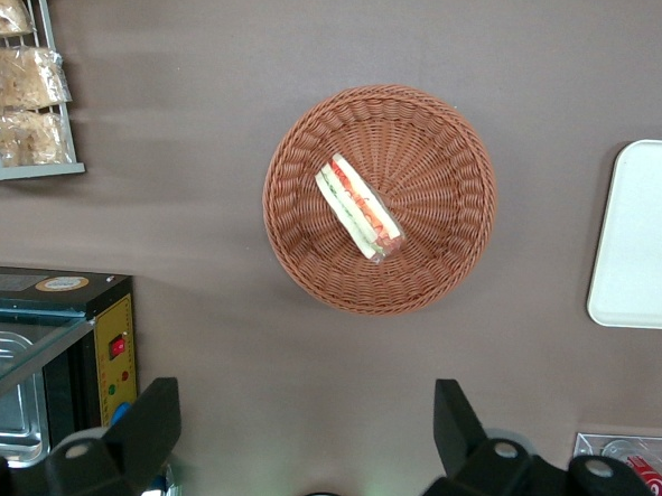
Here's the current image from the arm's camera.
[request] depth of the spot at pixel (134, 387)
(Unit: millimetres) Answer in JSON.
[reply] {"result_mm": 666}
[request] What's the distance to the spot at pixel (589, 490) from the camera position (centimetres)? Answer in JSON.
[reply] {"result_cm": 8.7}
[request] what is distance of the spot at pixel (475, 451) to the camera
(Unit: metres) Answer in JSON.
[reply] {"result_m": 0.104}
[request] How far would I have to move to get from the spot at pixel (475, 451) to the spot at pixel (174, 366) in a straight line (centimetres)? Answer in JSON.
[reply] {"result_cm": 65.2}
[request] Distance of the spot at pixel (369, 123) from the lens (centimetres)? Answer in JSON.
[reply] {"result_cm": 56.7}
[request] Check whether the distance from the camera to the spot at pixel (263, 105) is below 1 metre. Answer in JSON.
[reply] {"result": true}
